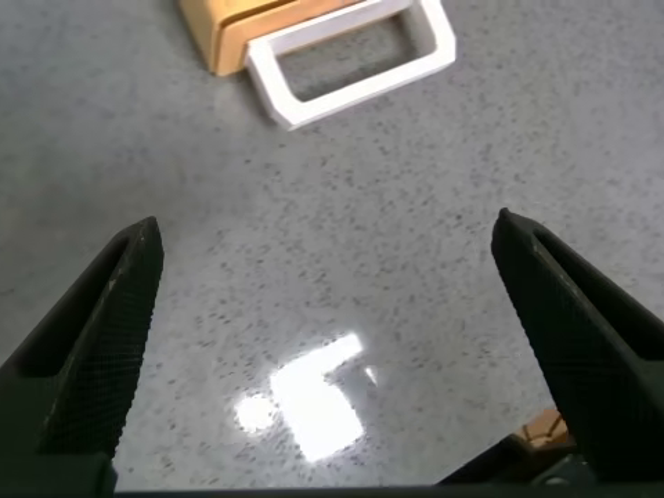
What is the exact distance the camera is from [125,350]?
9.0cm

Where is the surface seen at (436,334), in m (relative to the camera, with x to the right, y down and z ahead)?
(0.081, 0.067, 0.359)

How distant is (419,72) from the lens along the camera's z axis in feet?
1.05

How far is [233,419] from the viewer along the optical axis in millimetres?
308

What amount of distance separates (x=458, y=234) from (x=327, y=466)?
0.20 meters

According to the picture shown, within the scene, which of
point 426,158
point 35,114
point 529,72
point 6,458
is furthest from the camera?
point 529,72

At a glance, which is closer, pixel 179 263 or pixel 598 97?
pixel 179 263

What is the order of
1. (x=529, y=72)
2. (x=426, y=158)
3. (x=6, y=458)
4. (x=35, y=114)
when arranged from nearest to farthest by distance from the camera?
(x=6, y=458), (x=35, y=114), (x=426, y=158), (x=529, y=72)

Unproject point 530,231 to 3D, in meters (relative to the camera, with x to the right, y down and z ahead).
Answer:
(0.046, -0.004, 0.109)

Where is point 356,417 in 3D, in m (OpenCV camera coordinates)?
(0.017, 0.125, 0.336)

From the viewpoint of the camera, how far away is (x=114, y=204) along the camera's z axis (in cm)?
29.1

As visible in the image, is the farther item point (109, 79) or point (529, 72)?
point (529, 72)

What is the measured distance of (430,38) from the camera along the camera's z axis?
0.33m

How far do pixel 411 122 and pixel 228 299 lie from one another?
19.8 cm

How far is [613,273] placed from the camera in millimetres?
415

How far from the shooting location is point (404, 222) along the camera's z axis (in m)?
0.35

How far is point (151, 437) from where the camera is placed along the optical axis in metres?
0.29

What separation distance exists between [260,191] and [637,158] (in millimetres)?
347

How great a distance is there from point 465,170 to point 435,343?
0.464 ft

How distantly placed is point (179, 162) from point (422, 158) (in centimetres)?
18.8

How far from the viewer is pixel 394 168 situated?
355 mm

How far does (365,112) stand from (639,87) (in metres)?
0.27

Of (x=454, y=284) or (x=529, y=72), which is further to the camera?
(x=529, y=72)
